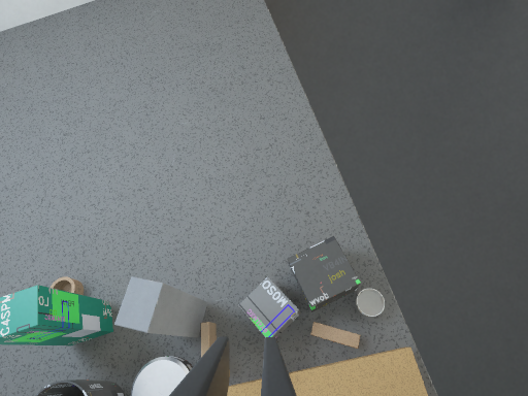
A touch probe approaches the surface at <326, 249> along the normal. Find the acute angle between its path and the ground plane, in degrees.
90
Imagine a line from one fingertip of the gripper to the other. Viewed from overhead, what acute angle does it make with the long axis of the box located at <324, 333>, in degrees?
16
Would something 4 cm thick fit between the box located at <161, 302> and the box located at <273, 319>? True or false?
true
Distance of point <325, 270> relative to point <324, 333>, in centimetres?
9
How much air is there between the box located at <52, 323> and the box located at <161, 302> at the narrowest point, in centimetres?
9
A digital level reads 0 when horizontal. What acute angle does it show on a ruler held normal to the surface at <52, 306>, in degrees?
0
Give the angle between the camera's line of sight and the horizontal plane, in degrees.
65
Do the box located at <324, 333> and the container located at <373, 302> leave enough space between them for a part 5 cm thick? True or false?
false
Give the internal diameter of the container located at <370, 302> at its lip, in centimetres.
3
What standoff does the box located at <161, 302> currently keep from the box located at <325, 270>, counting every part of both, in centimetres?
13
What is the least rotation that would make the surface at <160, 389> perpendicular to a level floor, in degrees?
90
